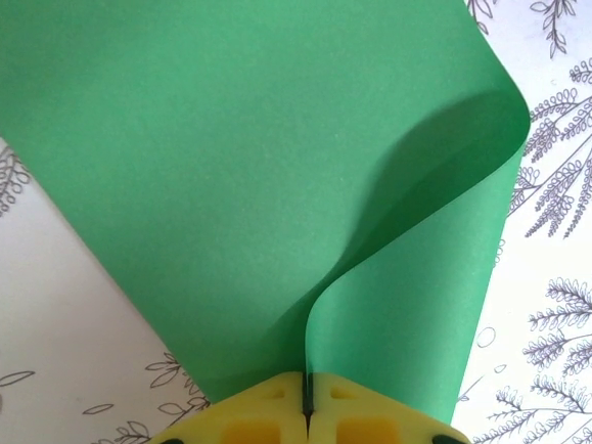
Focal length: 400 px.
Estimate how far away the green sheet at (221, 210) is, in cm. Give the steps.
Actual size ~ 10.1 cm
Endpoints: (60, 210), (506, 210)
Size in pixels = 506 - 60 = 446 px
Depth = focal length * actual size / size in pixels = 400 * 10.1 / 446 = 9.1 cm
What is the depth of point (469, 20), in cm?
9.1
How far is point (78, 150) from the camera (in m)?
0.074
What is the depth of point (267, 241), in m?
0.087
